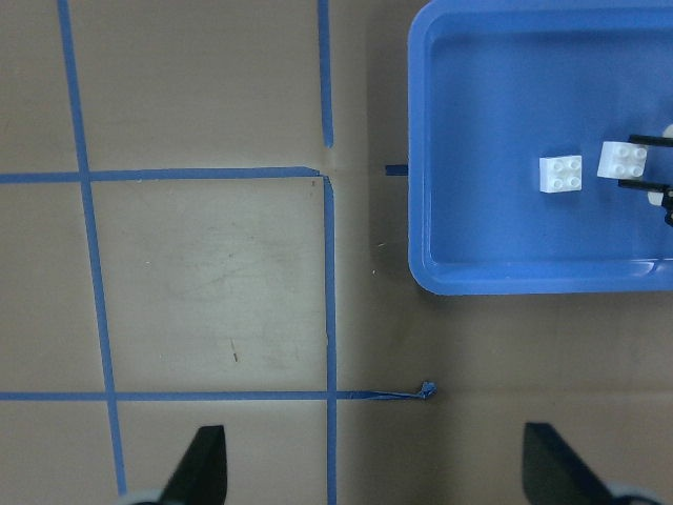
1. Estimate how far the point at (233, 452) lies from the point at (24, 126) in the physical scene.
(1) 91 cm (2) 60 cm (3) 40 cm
3
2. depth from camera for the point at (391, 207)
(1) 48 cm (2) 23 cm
1
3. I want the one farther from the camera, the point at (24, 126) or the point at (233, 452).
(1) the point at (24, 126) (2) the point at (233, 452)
2
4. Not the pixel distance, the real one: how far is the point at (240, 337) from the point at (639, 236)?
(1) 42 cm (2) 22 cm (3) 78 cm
1
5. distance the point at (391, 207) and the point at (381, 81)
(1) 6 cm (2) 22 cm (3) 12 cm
3
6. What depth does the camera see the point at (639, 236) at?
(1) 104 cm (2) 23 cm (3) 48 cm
3
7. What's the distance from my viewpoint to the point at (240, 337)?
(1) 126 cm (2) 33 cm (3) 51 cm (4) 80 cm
3
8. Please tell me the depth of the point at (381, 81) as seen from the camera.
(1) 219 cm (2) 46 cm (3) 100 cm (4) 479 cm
2
